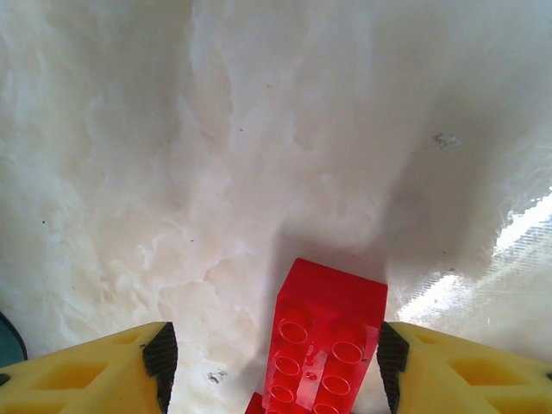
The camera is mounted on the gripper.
How much should the hand move up or down, in its own frame, to line up with the long red brick at (332, 345) (centimetres)?
Shift 0.5 cm down to line up.
Estimate depth: the long red brick at (332, 345). Use centimetres.
Maybe 9.7 cm.
Is the long red brick at (332, 345) positioned to the left or right of the gripper in this frame?
Should be right.
